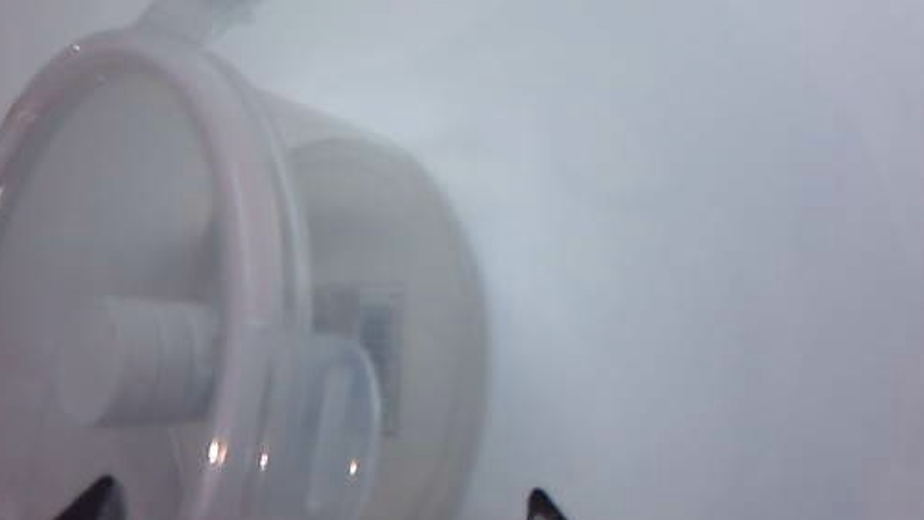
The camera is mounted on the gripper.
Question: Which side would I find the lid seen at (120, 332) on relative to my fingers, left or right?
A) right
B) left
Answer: B

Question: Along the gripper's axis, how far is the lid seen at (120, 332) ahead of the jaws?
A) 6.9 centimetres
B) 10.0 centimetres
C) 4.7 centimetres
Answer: B

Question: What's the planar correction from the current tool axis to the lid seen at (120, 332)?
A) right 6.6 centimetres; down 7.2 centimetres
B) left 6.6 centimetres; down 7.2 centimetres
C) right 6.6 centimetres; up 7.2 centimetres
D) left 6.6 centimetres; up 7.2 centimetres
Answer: B

